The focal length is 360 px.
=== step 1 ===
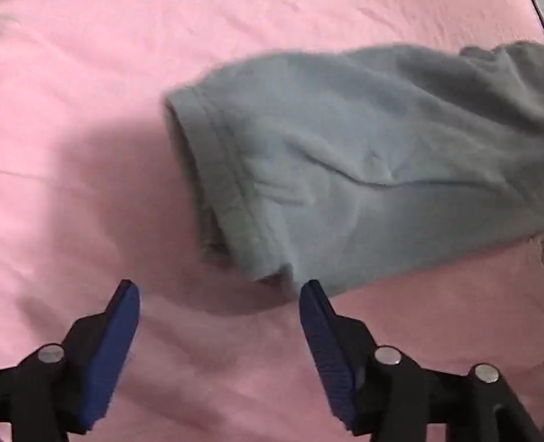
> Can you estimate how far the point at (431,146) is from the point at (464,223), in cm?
The distance of the point at (464,223) from the point at (431,146) is about 4.8 cm.
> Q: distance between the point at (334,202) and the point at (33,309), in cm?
Taking depth into account, the point at (334,202) and the point at (33,309) are 15.3 cm apart.
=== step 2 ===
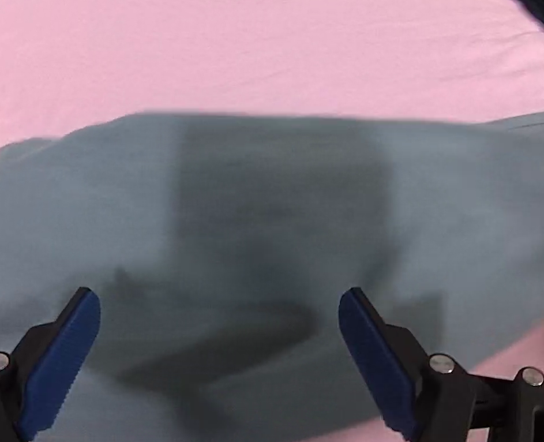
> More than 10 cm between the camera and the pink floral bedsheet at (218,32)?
yes
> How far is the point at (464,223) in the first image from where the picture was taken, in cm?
The estimated depth of the point at (464,223) in the first image from the camera is 18.6 cm.
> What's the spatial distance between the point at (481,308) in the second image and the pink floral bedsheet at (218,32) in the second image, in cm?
Straight-line distance, the point at (481,308) in the second image to the pink floral bedsheet at (218,32) in the second image: 22.0 cm.
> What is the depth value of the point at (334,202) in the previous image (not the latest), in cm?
Looking through the camera, the point at (334,202) in the previous image (not the latest) is about 16.3 cm away.
